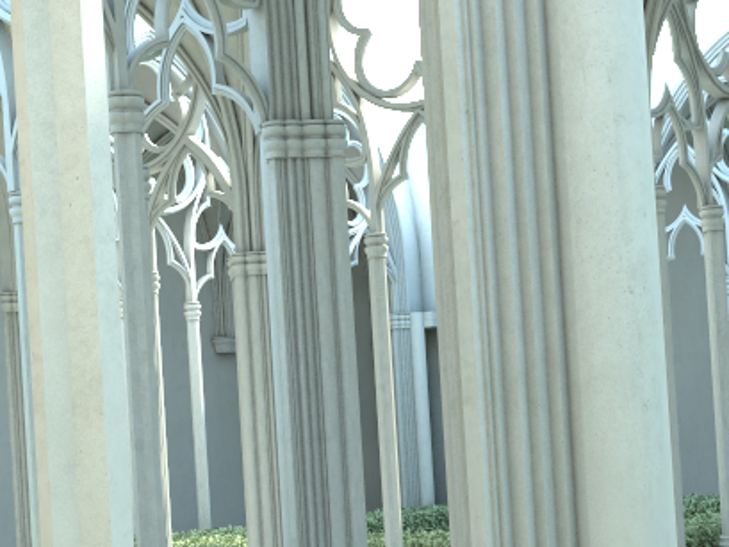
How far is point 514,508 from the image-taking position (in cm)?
401

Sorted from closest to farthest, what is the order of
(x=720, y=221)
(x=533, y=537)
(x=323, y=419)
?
(x=533, y=537) → (x=323, y=419) → (x=720, y=221)

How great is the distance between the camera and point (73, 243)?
9.69ft

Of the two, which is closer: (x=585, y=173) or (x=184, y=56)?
(x=585, y=173)

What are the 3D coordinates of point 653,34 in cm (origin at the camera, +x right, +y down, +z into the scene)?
(259, -213, 1452)

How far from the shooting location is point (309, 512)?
10404 mm

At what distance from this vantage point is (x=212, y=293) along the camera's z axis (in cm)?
2845

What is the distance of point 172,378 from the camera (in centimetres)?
2738

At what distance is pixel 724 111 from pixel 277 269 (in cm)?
734

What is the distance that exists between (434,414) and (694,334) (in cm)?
507

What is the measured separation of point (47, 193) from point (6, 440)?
872 inches

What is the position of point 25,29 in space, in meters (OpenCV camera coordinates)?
(-0.63, -0.45, 2.98)

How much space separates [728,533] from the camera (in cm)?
1544

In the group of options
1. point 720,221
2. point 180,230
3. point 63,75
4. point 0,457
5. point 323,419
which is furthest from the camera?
point 180,230

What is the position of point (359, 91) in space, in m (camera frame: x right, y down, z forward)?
(-0.06, -1.85, 16.55)

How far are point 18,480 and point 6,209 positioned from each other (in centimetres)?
333

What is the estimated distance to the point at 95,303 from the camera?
294 centimetres

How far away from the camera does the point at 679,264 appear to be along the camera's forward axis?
28.1 metres

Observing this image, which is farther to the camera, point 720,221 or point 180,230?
point 180,230

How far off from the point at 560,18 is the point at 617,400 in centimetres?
99

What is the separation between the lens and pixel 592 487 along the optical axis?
13.2 feet

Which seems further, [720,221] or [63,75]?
[720,221]

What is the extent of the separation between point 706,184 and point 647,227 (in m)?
12.1
